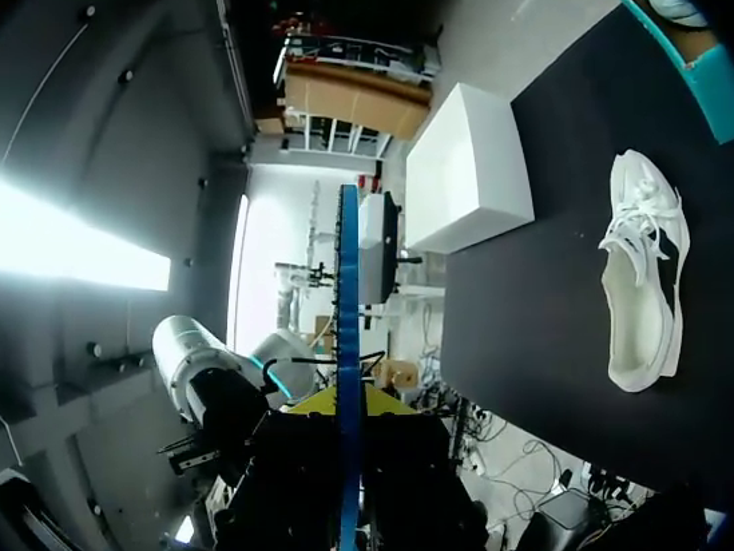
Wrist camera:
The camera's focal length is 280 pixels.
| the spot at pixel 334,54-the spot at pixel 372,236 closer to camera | spot at pixel 372,236 |
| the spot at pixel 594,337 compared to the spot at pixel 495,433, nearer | spot at pixel 594,337 |
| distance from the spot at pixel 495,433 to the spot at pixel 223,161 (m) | 5.48 |
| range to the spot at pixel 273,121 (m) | 4.05 |
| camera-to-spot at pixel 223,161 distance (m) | 4.41 |
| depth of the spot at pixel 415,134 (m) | 3.42 |
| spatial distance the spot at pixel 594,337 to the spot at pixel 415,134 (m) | 3.69 |
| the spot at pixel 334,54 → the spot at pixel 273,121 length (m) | 1.98 |
